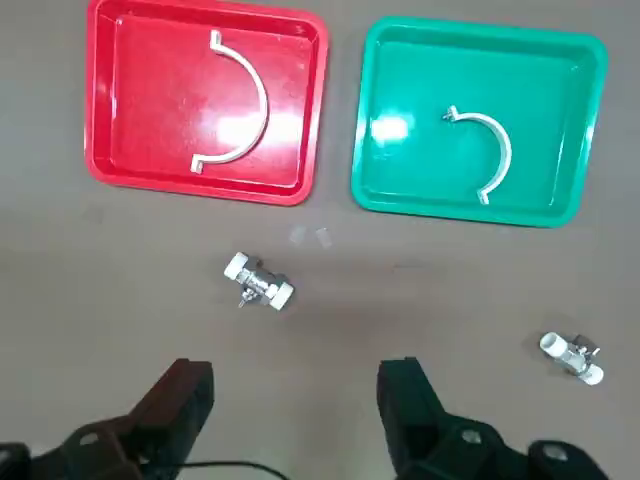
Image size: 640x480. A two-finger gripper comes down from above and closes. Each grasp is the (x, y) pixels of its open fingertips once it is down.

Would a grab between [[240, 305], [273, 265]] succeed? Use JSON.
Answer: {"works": true}

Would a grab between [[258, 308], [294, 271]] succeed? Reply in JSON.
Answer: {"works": true}

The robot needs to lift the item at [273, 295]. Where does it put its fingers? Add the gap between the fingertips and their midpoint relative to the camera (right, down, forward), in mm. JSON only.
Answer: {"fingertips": [[241, 305], [270, 264]], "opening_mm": 80, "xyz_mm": [-103, 63, 592]}

